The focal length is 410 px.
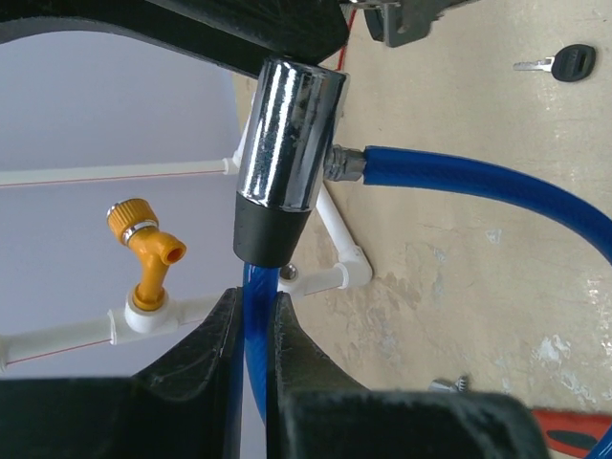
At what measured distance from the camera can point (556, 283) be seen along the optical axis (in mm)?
355

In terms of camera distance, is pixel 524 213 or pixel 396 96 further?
pixel 396 96

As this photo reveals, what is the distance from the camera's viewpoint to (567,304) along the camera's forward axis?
0.349 meters

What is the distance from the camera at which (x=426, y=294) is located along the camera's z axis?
1.565 feet

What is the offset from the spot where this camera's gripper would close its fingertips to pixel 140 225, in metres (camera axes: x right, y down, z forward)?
(-0.119, -0.029, 0.181)

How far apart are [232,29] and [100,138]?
0.736 meters

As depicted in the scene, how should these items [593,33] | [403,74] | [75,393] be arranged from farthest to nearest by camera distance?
[403,74]
[593,33]
[75,393]

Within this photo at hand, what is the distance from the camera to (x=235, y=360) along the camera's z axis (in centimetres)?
8.5

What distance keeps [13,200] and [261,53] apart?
0.694m

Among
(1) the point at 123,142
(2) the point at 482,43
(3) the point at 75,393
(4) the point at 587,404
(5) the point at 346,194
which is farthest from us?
(1) the point at 123,142

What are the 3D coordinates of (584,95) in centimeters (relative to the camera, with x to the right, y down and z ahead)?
(21.1, -10.2, 32.4)

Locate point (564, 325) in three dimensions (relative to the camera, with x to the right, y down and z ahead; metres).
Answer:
(0.215, 0.080, 0.353)

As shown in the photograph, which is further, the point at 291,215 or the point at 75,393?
the point at 291,215

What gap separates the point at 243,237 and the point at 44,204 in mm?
685

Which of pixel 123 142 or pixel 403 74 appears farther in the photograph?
pixel 123 142

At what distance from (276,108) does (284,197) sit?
0.077ft

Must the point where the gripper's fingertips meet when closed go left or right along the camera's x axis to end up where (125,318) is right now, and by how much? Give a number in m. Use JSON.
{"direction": "left", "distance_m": 0.149}

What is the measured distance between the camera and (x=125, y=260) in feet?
2.379

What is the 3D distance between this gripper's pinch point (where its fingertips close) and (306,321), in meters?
0.574

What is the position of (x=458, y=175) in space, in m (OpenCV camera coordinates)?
(0.044, -0.016, 0.121)

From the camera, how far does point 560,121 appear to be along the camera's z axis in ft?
1.115

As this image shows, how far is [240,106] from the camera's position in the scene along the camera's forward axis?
854mm

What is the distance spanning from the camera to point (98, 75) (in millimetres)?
743

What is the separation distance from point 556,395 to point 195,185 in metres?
0.672

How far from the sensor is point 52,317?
25.43 inches

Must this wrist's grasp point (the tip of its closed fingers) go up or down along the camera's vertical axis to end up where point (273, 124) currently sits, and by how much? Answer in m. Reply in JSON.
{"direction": "up", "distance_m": 0.052}

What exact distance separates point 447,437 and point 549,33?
15.69 inches
